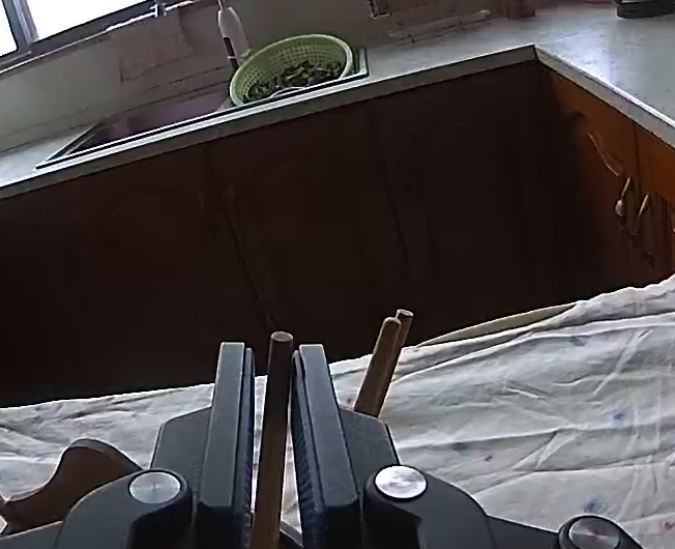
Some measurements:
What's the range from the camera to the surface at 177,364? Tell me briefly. The estimated depth of the surface at 177,364 from the camera is 1.56 meters.
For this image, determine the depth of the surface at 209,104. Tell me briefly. The distance between the lens and the surface at 209,104 is 1.56 meters.
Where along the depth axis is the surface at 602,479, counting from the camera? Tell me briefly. The surface at 602,479 has a depth from the camera of 0.34 meters.
